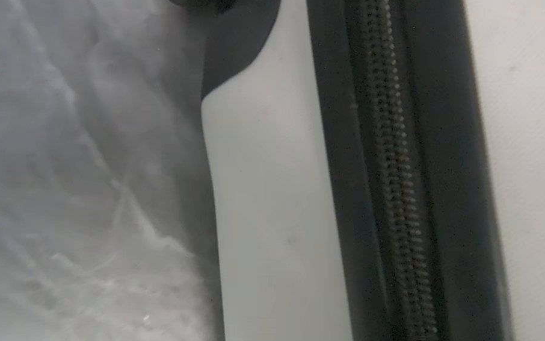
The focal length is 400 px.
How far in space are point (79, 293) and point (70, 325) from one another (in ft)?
0.037

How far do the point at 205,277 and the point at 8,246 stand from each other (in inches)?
3.20

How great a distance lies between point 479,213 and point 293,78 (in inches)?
2.38

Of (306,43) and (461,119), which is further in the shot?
(306,43)

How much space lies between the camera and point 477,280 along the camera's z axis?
3.19 inches

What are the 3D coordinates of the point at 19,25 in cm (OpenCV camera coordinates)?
(-10.1, -5.4, 16.1)

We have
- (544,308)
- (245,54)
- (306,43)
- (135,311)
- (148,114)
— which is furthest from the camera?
(148,114)

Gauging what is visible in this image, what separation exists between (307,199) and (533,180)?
5.6cm

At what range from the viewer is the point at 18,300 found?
143 millimetres

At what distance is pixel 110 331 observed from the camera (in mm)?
160

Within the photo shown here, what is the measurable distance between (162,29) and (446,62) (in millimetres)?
155

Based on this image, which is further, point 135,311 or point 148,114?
point 148,114

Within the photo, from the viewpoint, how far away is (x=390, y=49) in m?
0.091

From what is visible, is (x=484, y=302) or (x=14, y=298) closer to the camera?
(x=484, y=302)

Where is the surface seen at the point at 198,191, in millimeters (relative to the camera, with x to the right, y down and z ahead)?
(-37, 10, 197)

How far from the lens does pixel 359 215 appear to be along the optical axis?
96mm

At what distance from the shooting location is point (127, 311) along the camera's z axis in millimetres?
166

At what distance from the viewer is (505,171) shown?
0.260 feet

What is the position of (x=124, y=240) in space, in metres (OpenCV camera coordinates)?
(-0.063, 0.028, 0.171)

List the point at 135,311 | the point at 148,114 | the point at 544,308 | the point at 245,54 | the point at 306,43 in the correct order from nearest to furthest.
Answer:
the point at 544,308
the point at 306,43
the point at 245,54
the point at 135,311
the point at 148,114

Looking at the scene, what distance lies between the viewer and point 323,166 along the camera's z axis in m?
0.109

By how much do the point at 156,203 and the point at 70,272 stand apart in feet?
0.143

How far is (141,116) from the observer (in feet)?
0.610
